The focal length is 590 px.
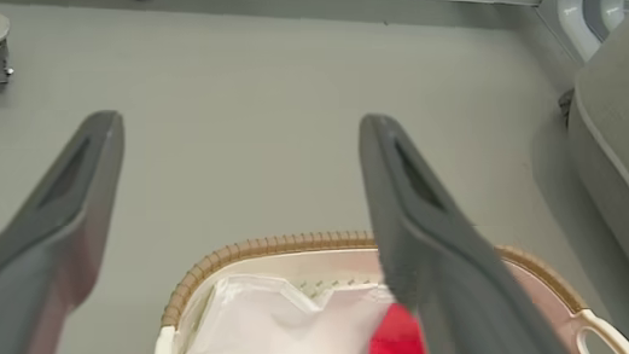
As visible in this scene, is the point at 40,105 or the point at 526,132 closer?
the point at 40,105

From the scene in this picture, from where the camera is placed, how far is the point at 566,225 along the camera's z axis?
73.3 cm

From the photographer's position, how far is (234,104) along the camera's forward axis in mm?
733

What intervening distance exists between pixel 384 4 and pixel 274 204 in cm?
45.2

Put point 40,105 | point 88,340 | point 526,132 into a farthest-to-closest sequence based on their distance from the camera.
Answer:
point 526,132 → point 40,105 → point 88,340

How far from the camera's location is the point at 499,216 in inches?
28.25

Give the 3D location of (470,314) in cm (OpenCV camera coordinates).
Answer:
(2.0, 1.8, 8.1)

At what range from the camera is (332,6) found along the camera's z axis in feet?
2.99

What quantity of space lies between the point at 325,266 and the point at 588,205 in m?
0.43

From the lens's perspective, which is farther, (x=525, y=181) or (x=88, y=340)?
(x=525, y=181)

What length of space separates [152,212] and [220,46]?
291mm

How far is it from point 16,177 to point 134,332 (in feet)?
0.72

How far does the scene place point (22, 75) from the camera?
26.69 inches

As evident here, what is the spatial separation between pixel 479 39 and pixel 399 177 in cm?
89.7

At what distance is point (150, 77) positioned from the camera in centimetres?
72.6

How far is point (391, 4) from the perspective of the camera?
3.122 ft

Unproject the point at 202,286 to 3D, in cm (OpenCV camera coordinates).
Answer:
(-7.8, 7.6, 40.6)

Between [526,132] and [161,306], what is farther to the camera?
[526,132]

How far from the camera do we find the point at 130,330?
1.723ft

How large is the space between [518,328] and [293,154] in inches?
24.78

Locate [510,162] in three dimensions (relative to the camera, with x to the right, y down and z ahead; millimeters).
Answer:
(241, -20, 778)

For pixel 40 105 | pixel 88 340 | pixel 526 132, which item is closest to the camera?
pixel 88 340

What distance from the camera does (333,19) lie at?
2.913 ft
